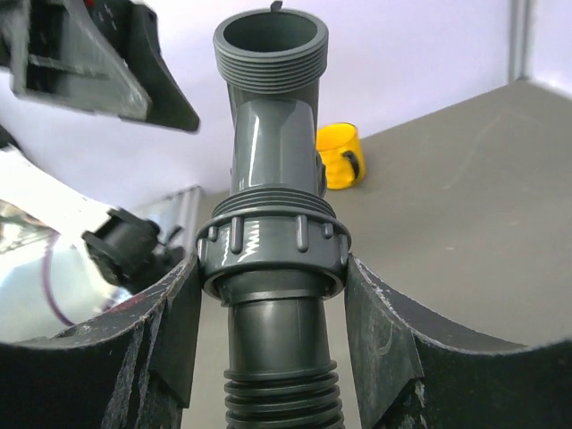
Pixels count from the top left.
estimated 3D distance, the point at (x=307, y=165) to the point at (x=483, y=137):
0.55 m.
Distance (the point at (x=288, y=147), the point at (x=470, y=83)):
0.73 m.
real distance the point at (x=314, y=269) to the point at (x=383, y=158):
0.55 m.
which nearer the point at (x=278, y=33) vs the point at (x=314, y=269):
The point at (x=314, y=269).
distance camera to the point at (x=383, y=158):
0.64 m.
